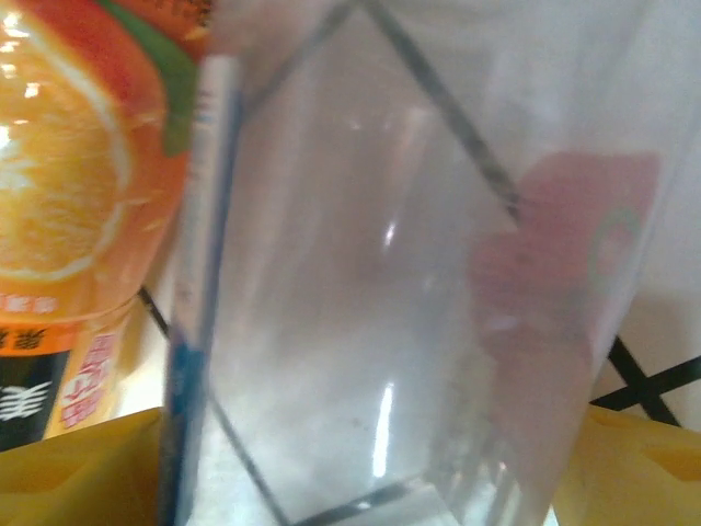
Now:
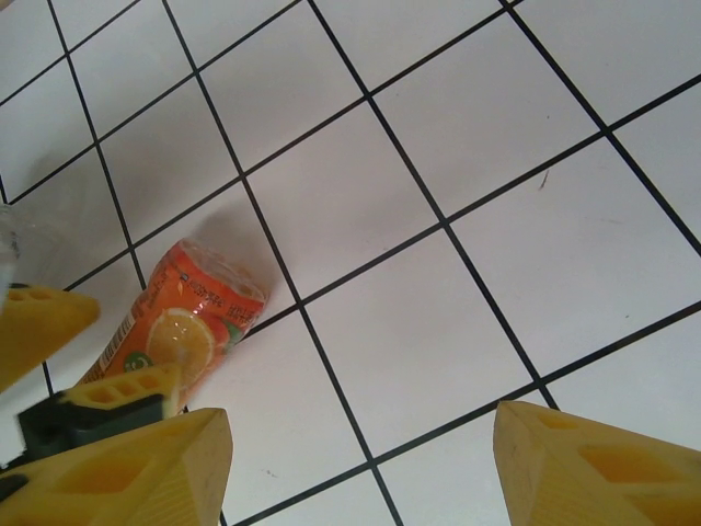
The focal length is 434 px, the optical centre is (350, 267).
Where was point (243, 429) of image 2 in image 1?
[282, 336]
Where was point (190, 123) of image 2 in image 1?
out of view
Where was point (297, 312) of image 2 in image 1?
[361, 18]
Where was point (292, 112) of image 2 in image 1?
out of view
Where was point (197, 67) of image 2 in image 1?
out of view
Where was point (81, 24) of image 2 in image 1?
out of view
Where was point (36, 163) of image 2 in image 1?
out of view
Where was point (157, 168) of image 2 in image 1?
out of view
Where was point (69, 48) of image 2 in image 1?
out of view
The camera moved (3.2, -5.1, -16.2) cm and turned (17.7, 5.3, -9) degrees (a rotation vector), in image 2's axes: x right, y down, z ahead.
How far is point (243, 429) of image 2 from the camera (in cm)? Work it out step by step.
Same point in image 1: (282, 336)
Lens distortion: small
With the camera's turn undone = (282, 336) rotated by (-17.7, -5.3, 9) degrees = (208, 471)
Shift in y = 471 - 429 = 42 px
Pixels from centre = 471 - 267 = 204 px
Depth = (focal length * move down - pixels from centre * move ahead) / shift = (434 * (-5.1) - 204 * (-16.2)) / 42 = (-2213.4 - (-3304.8)) / 42 = 1091.4 / 42 = 26.0 cm
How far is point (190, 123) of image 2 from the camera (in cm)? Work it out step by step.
Same point in image 1: out of view, so can't triangulate
Depth ~ 31.9 cm
